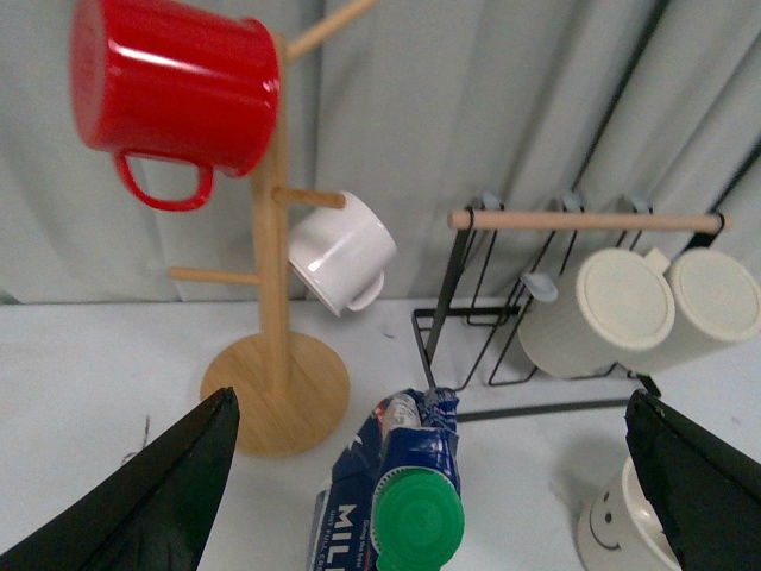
Question: If the arm picks up objects in order from the left of the image to the right, which does it grab first, the green cap seen at 419,518 or the cup?
Answer: the cup

Question: A lid slides in horizontally and hides the cup only after hiding the green cap seen at 419,518. From which side of the image does it enter: right or left?
Answer: right

Question: Measuring distance in pixels from the image's bottom edge, which of the cup or the green cap seen at 419,518 is closer?
Answer: the green cap

